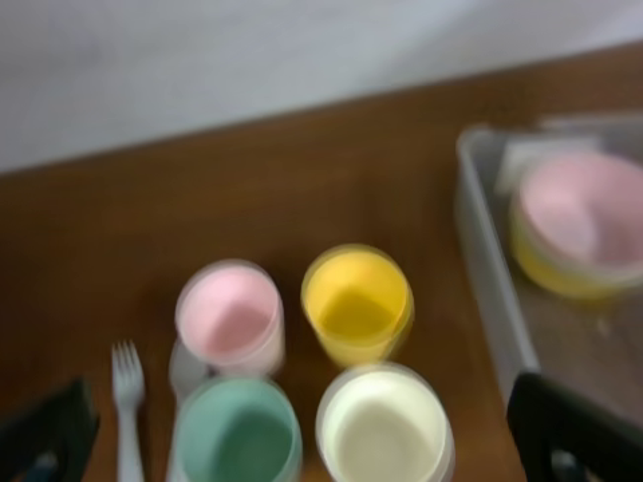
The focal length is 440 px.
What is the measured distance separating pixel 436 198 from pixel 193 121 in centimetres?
31.8

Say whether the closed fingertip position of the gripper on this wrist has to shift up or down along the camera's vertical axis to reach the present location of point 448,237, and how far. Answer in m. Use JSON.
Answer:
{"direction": "up", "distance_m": 0.037}

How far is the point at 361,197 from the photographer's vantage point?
476 mm

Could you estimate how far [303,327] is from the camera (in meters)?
0.397

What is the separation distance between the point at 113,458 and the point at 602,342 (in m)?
0.414

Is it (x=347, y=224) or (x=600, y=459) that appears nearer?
(x=600, y=459)

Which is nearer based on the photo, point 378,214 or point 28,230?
point 378,214

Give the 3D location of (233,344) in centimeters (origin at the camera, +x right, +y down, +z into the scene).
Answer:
(-7.5, 8.9, 37.1)

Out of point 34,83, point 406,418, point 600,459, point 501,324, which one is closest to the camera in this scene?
point 600,459

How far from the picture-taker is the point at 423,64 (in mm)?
555

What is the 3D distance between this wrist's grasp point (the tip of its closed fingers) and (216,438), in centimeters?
26.2

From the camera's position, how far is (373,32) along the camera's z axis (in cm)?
50.4

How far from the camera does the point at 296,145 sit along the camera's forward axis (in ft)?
1.740

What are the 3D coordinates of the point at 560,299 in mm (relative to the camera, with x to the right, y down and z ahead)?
(212, 52, 389)

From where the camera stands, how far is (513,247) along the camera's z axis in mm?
407

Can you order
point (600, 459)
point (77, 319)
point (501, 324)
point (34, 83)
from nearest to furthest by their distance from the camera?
point (600, 459)
point (501, 324)
point (77, 319)
point (34, 83)

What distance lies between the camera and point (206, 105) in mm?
539

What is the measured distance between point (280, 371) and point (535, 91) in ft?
1.497

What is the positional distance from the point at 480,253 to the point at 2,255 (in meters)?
0.507

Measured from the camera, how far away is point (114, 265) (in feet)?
1.488

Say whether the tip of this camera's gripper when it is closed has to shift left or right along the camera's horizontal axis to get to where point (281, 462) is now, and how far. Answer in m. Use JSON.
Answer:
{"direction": "left", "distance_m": 0.026}

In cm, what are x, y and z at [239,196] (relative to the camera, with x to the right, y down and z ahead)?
(-9.4, -5.1, 49.2)

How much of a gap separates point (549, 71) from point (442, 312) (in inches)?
14.84

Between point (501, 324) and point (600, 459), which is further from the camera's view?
point (501, 324)

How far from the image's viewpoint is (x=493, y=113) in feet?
1.742

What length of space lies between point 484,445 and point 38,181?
573 mm

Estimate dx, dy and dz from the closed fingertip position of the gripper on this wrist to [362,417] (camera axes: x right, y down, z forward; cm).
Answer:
(3.4, 9.5, 22.4)
